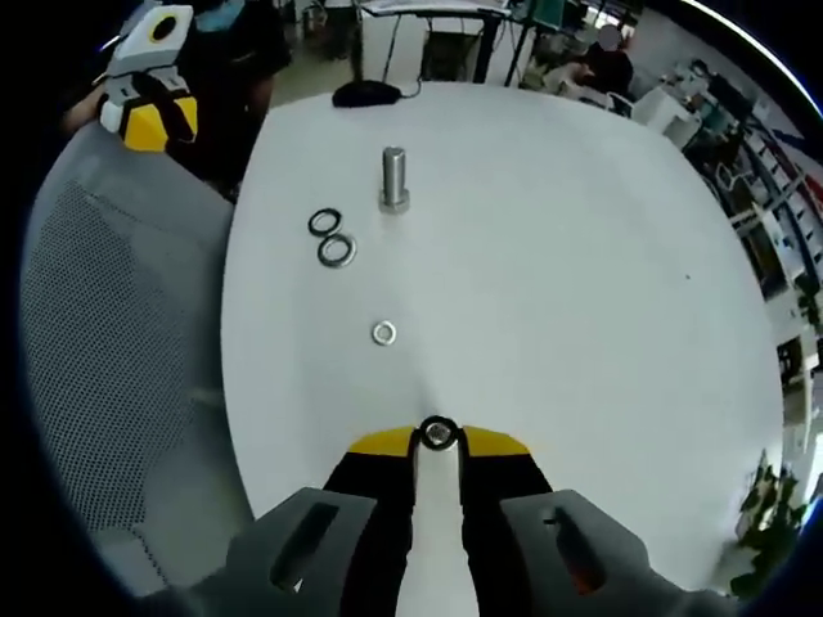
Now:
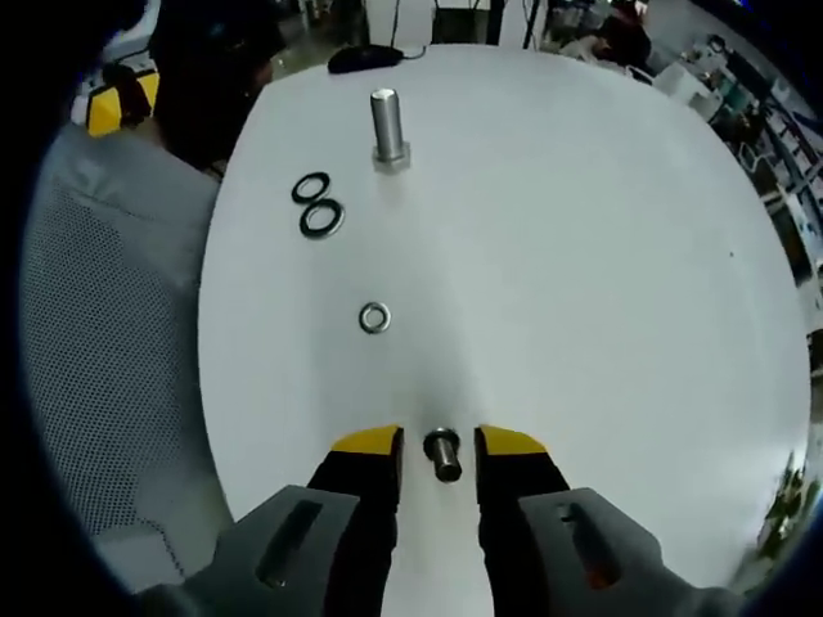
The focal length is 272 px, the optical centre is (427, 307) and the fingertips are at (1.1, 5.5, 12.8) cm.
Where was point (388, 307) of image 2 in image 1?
[394, 324]
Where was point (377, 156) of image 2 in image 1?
[383, 199]
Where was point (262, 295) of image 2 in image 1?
[285, 312]
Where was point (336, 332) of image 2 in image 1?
[349, 345]
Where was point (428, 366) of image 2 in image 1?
[426, 374]
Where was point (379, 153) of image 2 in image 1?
[385, 197]
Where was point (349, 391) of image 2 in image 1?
[362, 394]
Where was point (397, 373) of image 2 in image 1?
[402, 378]
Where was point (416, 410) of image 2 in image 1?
[417, 410]
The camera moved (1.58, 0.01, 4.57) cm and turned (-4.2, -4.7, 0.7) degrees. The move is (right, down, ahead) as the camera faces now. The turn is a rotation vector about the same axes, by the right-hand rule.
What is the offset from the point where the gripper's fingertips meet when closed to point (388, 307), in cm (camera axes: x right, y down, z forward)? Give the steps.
Match in image 1: (394, 324)
Lens distortion: small
Without the rotation = (394, 324) rotated by (4.2, 4.7, -0.7) degrees = (417, 304)
Parallax in x = 417 - 388 = 29 px
Pixels from centre = 417 - 427 = -10 px
Depth = (focal length * move right - pixels from centre * move ahead) / parallax = (272 * 1.58 - (-10) * 4.57) / 29 = (429.76 - (-45.7)) / 29 = 475.46 / 29 = 16.4 cm
Right of the camera = (x - centre x) * depth / focal length = (388 - 427) * 16.4 / 272 = -2.4 cm
Down from the camera = (y - centre y) * depth / focal length = (307 - 307) * 16.4 / 272 = 0.0 cm
Offset = (right, down, depth) - fingertips = (-2.4, 0.0, 16.4) - (1.1, 5.5, 12.8) = (-3.5, -5.5, 3.6) cm
If I closed now, would that point be between the fingertips? no
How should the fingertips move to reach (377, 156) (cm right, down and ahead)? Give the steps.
Match in image 1: (383, 199)
Lens distortion: too large to triangulate
Depth by eye: about 19.1 cm
Right of the camera: about -4.0 cm
Down from the camera: about -12.1 cm
Offset = (right, down, depth) - fingertips = (-4.0, -12.1, 19.1) - (1.1, 5.5, 12.8) = (-5.1, -17.6, 6.3) cm
If I closed now, would that point be between the fingertips? no
